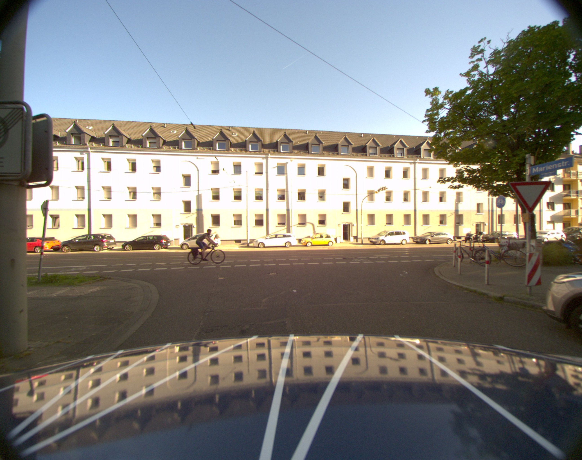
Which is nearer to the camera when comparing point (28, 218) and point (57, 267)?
point (57, 267)

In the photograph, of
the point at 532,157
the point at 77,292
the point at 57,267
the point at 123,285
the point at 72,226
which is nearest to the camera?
the point at 77,292

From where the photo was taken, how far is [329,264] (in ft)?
33.4

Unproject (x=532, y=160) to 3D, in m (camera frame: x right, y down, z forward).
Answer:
(10.16, -3.04, 8.63)

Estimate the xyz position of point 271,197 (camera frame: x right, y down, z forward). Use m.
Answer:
(-2.43, -4.14, 24.54)

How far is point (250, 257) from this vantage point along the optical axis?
1336 centimetres

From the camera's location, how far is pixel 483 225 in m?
28.5

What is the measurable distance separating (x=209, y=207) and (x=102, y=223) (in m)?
11.5

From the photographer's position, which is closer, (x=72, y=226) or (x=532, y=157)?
(x=532, y=157)

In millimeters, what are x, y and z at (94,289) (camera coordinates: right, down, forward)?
(-6199, 1786, 6402)

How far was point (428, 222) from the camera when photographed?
27512mm

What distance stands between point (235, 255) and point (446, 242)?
23.5 meters

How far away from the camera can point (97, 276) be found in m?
8.38

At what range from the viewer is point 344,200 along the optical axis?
25.7 m

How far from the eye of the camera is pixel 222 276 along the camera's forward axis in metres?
7.75

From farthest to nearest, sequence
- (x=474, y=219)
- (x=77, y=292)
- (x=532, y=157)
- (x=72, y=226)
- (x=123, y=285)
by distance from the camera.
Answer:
(x=474, y=219) → (x=72, y=226) → (x=532, y=157) → (x=123, y=285) → (x=77, y=292)

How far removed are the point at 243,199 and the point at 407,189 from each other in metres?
21.1

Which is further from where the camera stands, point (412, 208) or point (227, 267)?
point (412, 208)

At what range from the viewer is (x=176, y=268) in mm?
9580

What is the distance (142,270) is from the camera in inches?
372

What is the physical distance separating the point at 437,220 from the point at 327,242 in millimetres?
16898

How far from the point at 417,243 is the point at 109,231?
35059mm

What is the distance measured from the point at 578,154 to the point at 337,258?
2142 inches
